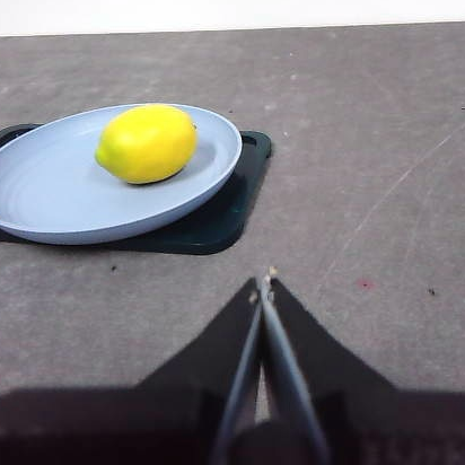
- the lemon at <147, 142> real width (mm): 70
